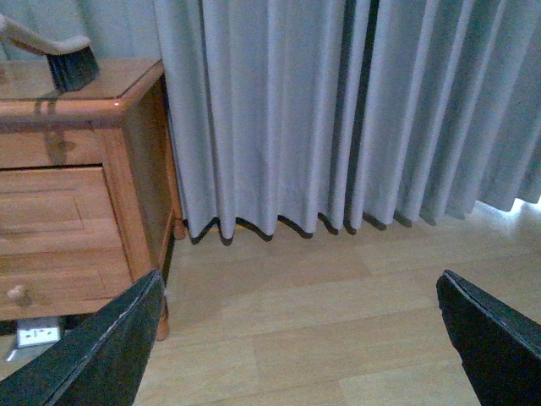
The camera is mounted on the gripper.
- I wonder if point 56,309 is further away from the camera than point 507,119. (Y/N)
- N
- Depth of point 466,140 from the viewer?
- 37.8 in
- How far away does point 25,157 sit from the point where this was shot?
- 19.5 in
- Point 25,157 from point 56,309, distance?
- 12.2 in
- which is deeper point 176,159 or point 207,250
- point 207,250
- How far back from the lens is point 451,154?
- 37.2 in
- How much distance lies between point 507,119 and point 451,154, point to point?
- 8.0 in
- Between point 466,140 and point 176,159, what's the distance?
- 32.2 in
